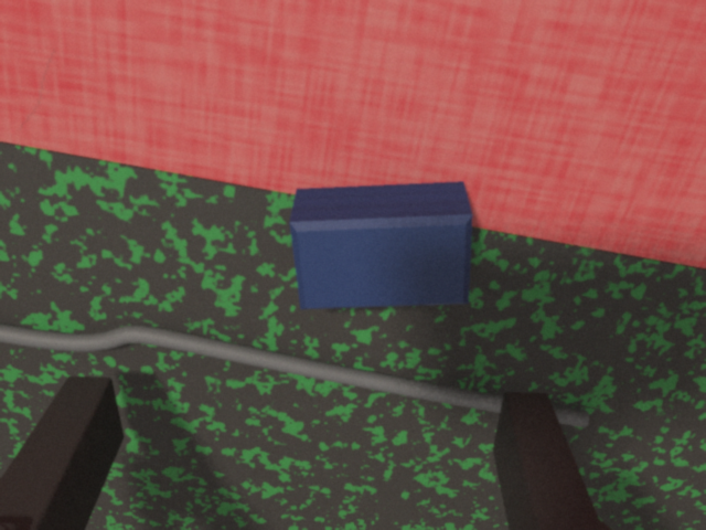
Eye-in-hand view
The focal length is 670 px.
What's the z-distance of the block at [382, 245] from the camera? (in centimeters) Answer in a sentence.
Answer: From where the picture was taken, the block at [382, 245] is about 12.7 centimeters away.
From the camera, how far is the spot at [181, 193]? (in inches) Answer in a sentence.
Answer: In this image, the depth of the spot at [181, 193] is roughly 5.6 inches.
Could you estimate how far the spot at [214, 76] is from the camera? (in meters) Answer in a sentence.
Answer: The spot at [214, 76] has a depth from the camera of 0.128 meters.
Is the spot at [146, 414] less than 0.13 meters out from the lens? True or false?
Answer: false
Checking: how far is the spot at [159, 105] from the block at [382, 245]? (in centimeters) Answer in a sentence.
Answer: The vector from the spot at [159, 105] to the block at [382, 245] has a length of 5.2 centimeters.
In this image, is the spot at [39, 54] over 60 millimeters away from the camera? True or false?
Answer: true
